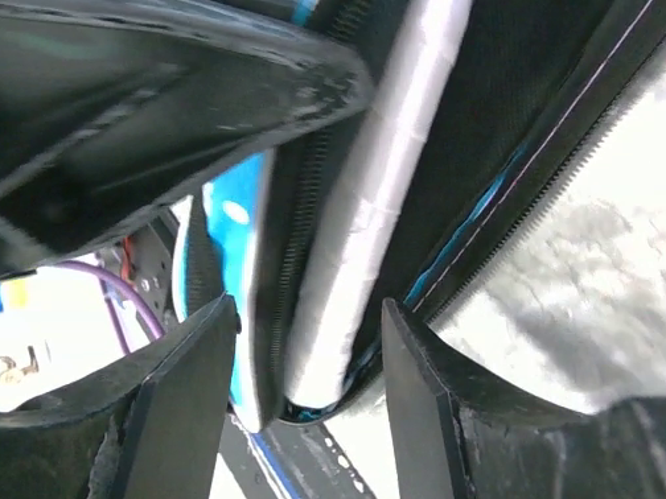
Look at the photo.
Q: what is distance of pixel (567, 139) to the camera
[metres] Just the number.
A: 0.141
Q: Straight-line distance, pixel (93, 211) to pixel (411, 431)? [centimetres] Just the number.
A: 8.4
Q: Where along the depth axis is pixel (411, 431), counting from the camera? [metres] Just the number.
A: 0.094
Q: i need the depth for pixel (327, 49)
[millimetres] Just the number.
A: 97
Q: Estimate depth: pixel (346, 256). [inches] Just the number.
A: 5.7
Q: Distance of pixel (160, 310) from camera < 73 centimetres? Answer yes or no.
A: yes
